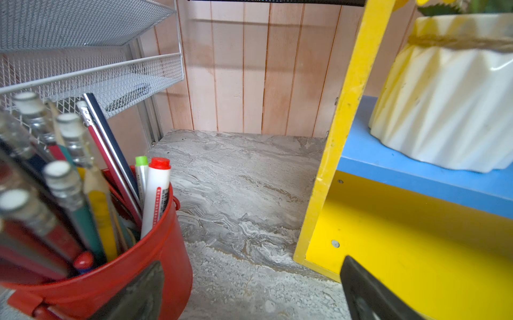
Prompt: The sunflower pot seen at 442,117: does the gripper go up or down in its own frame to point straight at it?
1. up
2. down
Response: 1.

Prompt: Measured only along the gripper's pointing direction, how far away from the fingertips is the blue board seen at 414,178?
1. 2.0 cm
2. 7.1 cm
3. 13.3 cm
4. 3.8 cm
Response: 4.

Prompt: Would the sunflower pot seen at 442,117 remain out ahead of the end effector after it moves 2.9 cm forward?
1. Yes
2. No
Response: 1.

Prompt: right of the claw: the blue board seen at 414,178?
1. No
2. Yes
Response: 2.

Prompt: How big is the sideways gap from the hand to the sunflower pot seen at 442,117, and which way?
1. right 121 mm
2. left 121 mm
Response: 1.

